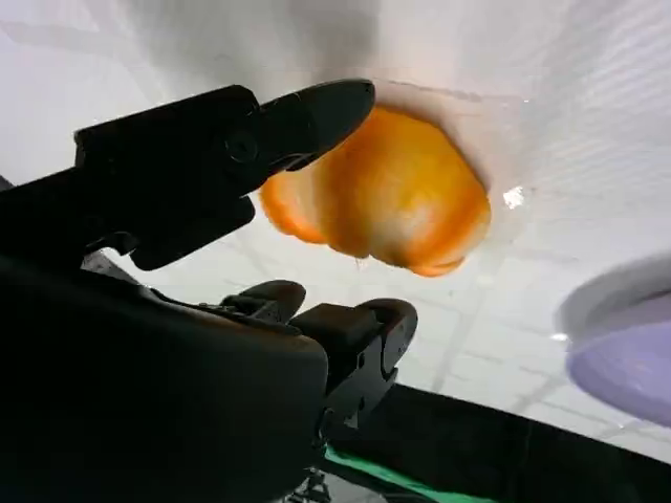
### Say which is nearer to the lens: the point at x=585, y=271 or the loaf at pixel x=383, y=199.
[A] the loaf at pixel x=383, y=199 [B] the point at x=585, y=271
A

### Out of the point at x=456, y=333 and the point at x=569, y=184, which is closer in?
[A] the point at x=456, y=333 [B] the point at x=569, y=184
B

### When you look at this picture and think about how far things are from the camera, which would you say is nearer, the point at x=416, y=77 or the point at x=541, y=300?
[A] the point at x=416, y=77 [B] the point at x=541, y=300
A

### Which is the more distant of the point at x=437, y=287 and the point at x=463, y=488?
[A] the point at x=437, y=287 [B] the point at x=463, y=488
B

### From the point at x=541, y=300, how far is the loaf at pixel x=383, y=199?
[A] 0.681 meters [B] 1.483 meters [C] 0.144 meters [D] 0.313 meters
C

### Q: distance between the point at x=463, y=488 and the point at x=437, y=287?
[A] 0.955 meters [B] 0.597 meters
B

